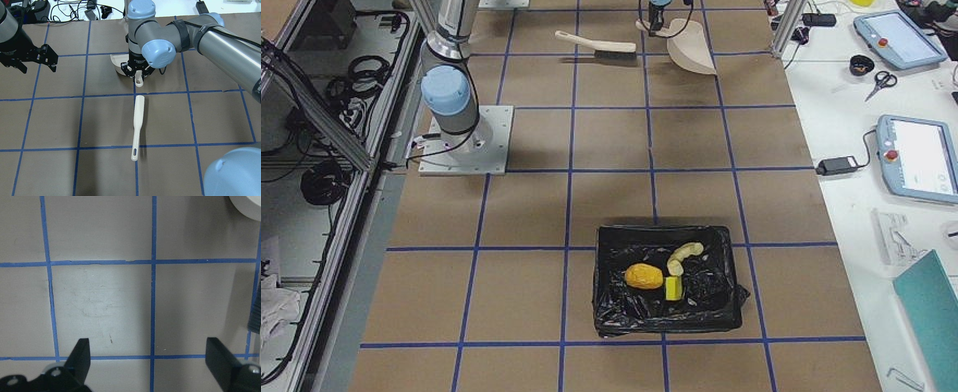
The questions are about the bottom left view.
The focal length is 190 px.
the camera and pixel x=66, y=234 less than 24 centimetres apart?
No
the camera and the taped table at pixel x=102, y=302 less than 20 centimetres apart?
No
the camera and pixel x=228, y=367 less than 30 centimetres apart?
Yes
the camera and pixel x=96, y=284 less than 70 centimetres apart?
Yes
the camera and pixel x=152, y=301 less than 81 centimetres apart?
Yes
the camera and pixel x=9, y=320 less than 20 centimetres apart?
No
